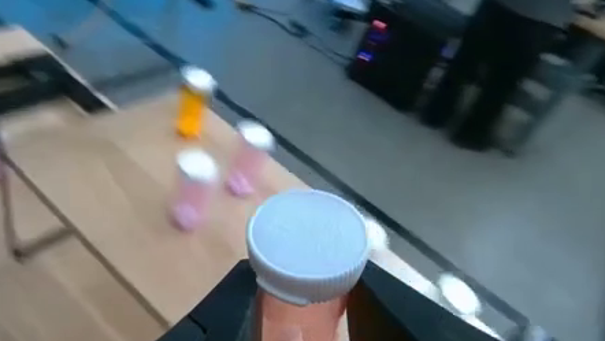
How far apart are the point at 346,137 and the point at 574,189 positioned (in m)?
1.533

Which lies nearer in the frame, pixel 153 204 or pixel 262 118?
pixel 153 204

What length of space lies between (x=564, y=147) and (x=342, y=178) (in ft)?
6.652

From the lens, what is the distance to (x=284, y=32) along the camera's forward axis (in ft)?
10.282

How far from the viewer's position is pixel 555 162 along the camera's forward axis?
120.38 inches

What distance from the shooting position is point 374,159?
2.354 meters

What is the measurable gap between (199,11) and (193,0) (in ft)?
0.489

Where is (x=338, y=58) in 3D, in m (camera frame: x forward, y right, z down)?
(3.111, 0.239, -0.762)

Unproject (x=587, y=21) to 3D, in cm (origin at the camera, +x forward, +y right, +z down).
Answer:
(252.0, 150.3, -78.5)

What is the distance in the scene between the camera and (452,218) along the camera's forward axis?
7.203 ft

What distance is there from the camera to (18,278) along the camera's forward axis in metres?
0.403

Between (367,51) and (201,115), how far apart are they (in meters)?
2.553

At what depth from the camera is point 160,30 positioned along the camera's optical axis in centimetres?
258.3

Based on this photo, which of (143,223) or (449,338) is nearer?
(449,338)

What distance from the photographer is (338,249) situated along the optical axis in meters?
0.087

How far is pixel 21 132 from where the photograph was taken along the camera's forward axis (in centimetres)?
53.8

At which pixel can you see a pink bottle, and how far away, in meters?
[300, 295], 0.084 meters
